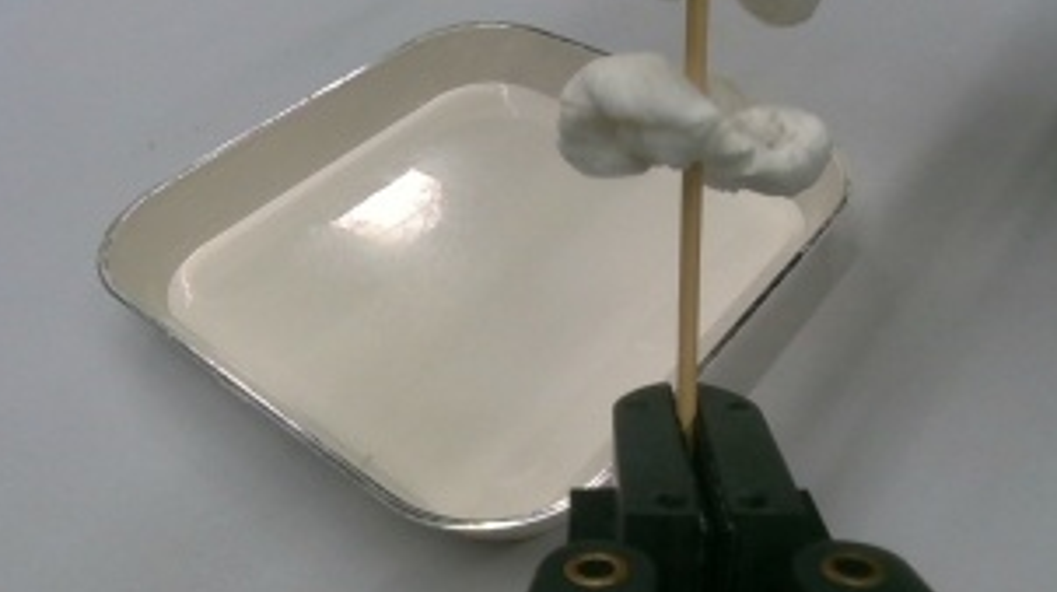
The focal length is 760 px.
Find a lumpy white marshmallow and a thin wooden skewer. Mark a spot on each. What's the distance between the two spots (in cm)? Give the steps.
Lumpy white marshmallow: pixel (642, 120), depth ≈ 9.8 cm
Thin wooden skewer: pixel (691, 397), depth ≈ 10.6 cm
Difference in the image plane ≈ 3.6 cm
Depth difference = 10.6 - 9.8 = 0.8 cm
Distance = sqrt(difference in the image plane^2 + depth difference^2) = sqrt(3.6^2 + 0.8^2) = 3.7 cm
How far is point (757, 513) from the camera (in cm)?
7.7
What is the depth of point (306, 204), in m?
0.219
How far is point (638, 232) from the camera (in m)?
0.208
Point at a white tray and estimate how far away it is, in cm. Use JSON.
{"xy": [414, 281], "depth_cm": 19.9}
